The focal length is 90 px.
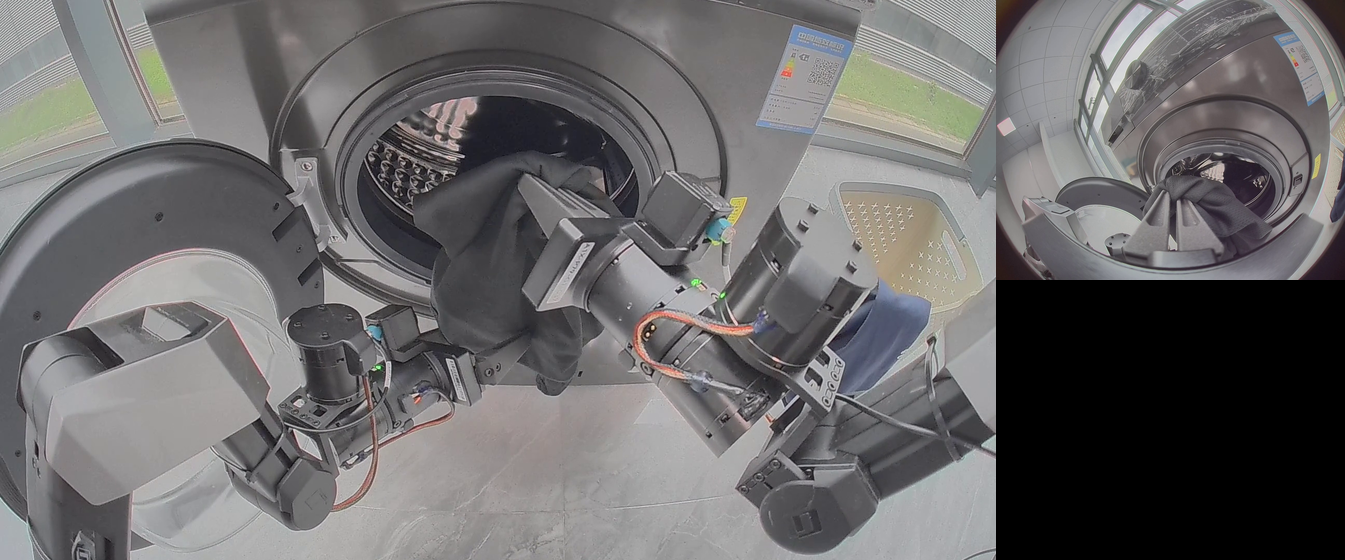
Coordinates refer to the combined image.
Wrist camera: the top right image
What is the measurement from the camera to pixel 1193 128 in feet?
0.529

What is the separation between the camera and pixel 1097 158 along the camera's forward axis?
94.35 inches

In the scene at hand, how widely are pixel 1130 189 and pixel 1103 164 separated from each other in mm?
2704

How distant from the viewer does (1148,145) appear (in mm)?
226

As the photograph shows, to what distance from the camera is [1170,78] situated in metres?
0.134

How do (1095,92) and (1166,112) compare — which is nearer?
(1166,112)

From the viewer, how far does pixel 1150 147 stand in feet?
0.740

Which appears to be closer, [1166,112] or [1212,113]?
[1212,113]

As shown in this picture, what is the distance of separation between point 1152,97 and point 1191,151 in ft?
0.403

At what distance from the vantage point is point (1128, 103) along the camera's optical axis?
19.1 centimetres

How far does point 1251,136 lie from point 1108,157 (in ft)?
9.169

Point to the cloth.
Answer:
(1214, 208)

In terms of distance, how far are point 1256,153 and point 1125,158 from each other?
34.5 cm

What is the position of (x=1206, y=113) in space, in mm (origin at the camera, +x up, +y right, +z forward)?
(41, 56, 139)

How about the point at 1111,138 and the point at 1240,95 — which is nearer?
the point at 1240,95

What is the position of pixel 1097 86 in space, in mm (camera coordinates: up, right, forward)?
(1053, -1435, 1398)

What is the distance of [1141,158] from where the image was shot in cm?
25.8

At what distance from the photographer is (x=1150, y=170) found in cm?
26.6
